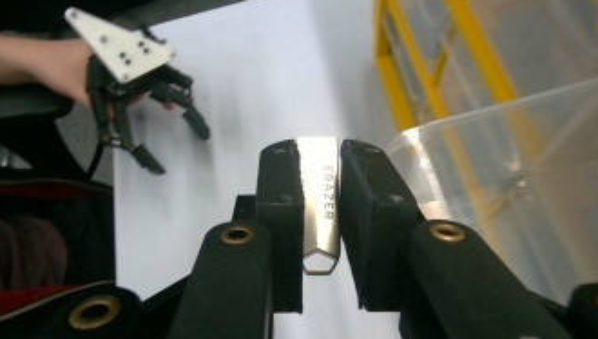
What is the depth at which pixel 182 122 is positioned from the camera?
515mm

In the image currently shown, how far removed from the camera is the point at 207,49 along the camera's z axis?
562 millimetres

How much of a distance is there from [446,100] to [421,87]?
4.3 cm

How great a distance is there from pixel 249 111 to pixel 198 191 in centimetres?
12.2

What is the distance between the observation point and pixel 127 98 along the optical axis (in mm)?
406

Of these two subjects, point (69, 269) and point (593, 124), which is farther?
point (69, 269)

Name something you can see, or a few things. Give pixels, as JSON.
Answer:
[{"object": "open clear drawer", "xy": [533, 174]}]

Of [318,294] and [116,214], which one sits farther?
[116,214]

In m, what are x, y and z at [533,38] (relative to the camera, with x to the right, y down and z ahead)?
(0.119, -0.066, 0.203)

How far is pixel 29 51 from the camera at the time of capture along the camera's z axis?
16.66 inches

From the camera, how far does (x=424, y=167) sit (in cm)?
14.9

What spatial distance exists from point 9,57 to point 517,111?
0.498 m

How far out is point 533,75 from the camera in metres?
0.210

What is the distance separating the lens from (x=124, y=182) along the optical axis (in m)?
0.489

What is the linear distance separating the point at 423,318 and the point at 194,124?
0.407 m

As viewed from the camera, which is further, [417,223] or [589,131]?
[589,131]

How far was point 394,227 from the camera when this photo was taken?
79 mm

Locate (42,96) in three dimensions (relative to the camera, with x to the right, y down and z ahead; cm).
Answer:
(-30.6, -8.7, 46.5)
